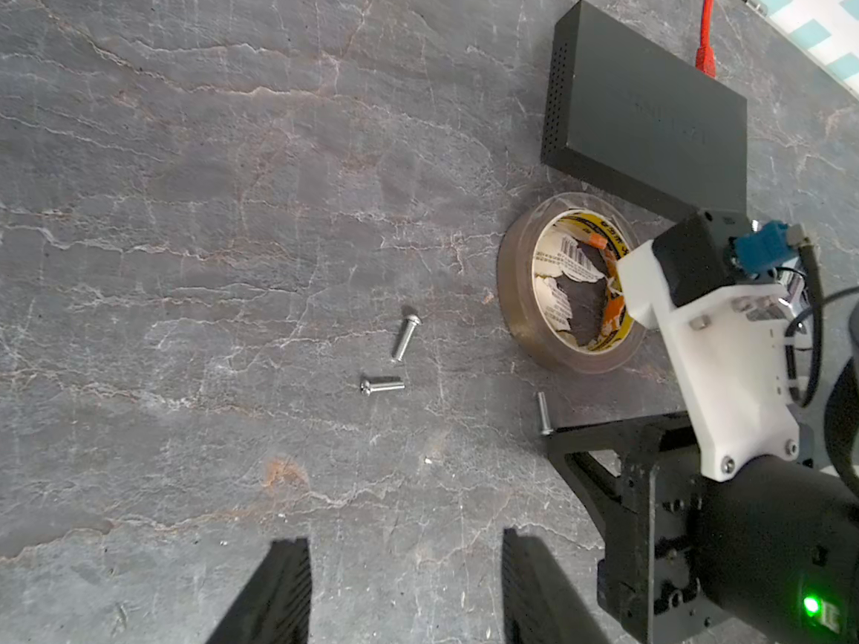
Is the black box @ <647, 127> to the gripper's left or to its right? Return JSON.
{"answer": "right"}
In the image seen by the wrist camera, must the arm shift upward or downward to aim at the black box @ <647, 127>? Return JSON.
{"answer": "up"}
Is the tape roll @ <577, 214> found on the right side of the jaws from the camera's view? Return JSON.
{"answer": true}
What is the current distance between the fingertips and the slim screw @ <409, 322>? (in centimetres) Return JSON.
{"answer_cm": 16.8}
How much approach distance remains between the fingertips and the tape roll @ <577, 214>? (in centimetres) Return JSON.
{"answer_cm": 22.0}
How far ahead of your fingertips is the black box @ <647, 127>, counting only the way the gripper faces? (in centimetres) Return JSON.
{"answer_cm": 27.0}
